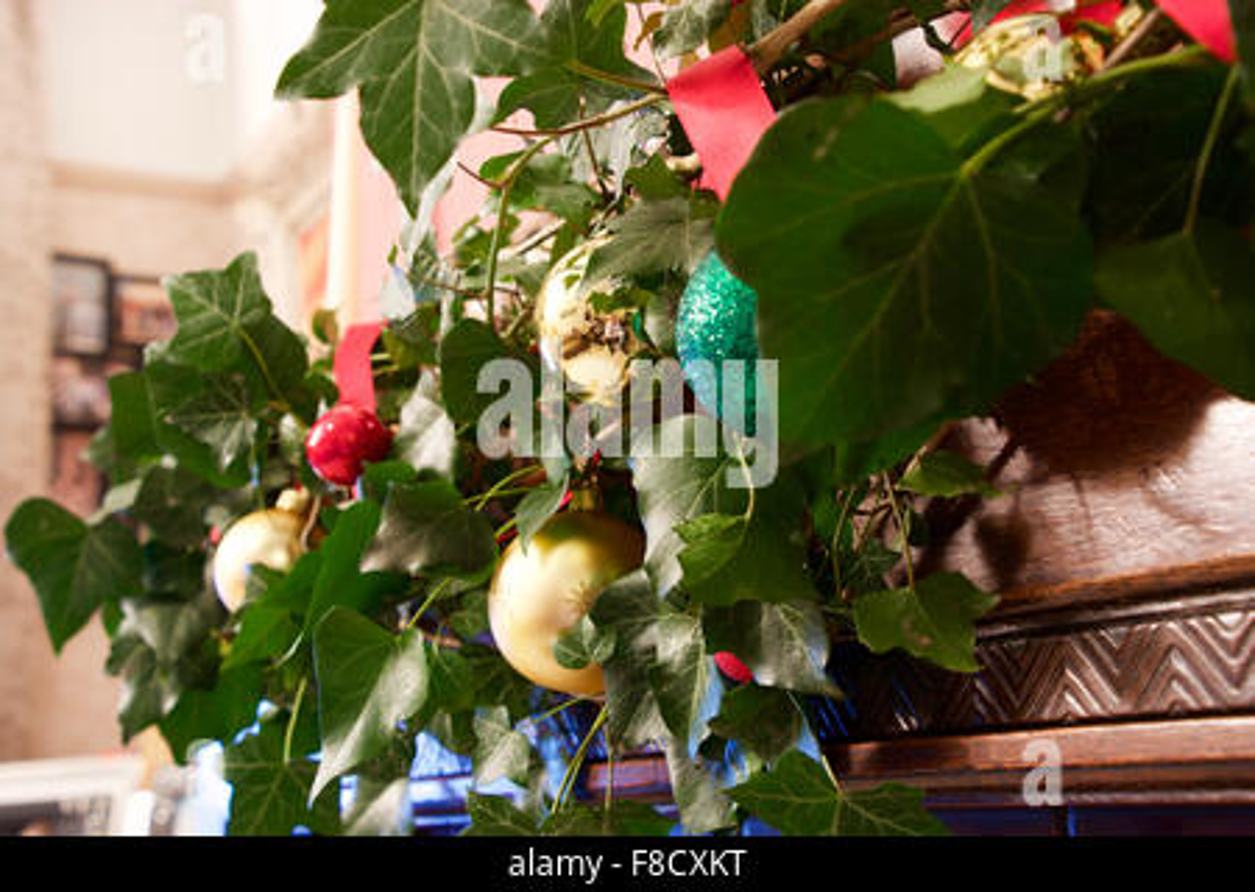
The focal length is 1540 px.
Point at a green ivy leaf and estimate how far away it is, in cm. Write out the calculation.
Location: (896, 271)
Edges: (734, 188), (1061, 352)
Apparent size = √((1061 - 734)² + (352 - 188)²) = 366 px
Actual size ≈ 8.7 cm
Distance from the camera = focal length · actual size / apparent size = 1540 · 8.7 / 366 = 36.6 cm
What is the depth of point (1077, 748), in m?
0.449
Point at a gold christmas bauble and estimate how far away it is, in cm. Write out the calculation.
Location: (559, 592)
Edges: (520, 673), (598, 514)
Apparent size = √((598 - 520)² + (673 - 514)²) = 177 px
Actual size ≈ 6.2 cm
Distance from the camera = focal length · actual size / apparent size = 1540 · 6.2 / 177 = 53.9 cm
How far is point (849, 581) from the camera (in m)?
0.501
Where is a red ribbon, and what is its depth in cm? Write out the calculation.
Location: (720, 112)
Edges: (720, 51), (726, 196)
Apparent size = √((726 - 720)² + (196 - 51)²) = 145 px
Actual size ≈ 4.4 cm
Distance from the camera = focal length · actual size / apparent size = 1540 · 4.4 / 145 = 46.7 cm
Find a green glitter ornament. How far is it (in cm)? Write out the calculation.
Location: (718, 341)
Edges: (709, 255), (729, 425)
Apparent size = √((729 - 709)² + (425 - 255)²) = 171 px
Actual size ≈ 5.1 cm
Distance from the camera = focal length · actual size / apparent size = 1540 · 5.1 / 171 = 45.9 cm
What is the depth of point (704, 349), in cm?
45.5
